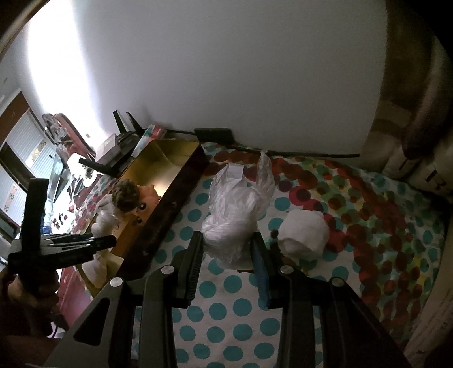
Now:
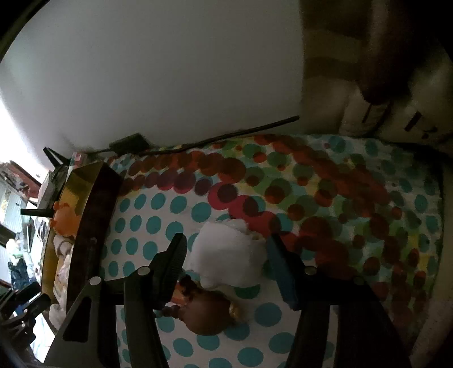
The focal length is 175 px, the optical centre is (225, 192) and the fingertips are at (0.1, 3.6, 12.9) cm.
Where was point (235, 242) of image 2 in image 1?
[318, 223]
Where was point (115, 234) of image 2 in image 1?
[195, 205]
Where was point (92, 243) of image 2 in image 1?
[171, 207]
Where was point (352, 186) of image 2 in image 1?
[384, 212]
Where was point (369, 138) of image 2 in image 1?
[401, 181]
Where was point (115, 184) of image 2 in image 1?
[202, 164]
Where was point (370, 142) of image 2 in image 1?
[401, 184]
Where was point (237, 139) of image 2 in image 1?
[313, 159]
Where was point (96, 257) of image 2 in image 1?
[169, 219]
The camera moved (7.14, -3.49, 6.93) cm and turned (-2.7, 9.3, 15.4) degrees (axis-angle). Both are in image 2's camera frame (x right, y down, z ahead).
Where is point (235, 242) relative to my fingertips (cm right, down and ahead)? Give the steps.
Match in image 1: (318, 223)
Lens distortion: too large to triangulate
Estimated depth ~ 12.2 cm
Right of the camera = (x - centre x) * depth / focal length = (235 - 225) * 12.2 / 175 = 0.7 cm
Down from the camera = (y - centre y) * depth / focal length = (242 - 192) * 12.2 / 175 = 3.5 cm
From the fingertips = (right, down, depth) - fingertips = (0.7, 3.5, 12.2) - (0.1, 3.6, 12.9) = (0.6, -0.1, -0.7) cm
Between the fingers? yes
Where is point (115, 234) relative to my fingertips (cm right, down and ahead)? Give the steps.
Match in image 1: (195, 205)
Lens distortion: too large to triangulate
Estimated depth ~ 21.8 cm
Right of the camera ~ -16.4 cm
Down from the camera ~ 6.3 cm
From the fingertips = (right, down, depth) - fingertips = (-16.4, 6.3, 21.8) - (0.1, 3.6, 12.9) = (-16.5, 2.7, 8.9) cm
Between the fingers? no
